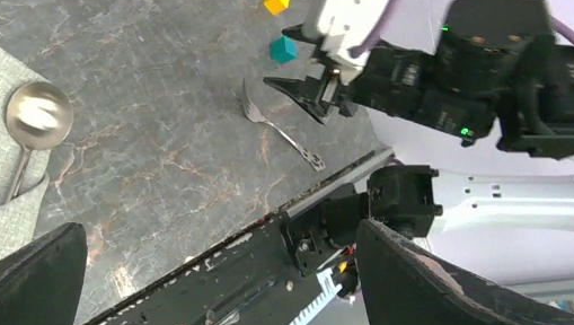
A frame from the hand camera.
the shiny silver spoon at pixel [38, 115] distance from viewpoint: 34 cm
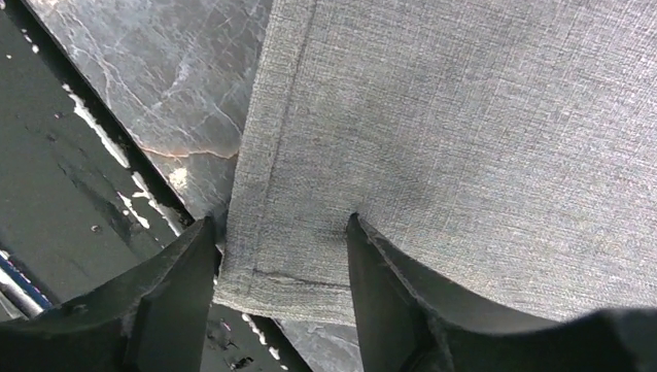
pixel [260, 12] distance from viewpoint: 12 cm
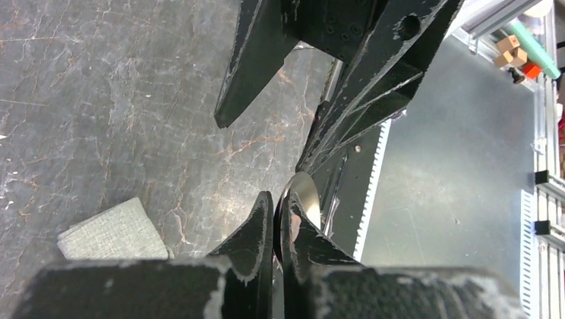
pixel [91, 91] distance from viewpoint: 40 cm
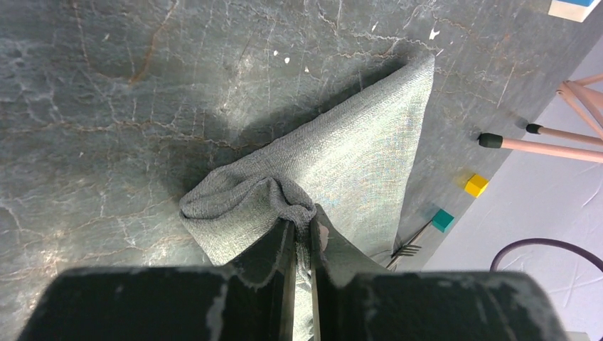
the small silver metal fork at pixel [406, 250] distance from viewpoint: 50 cm
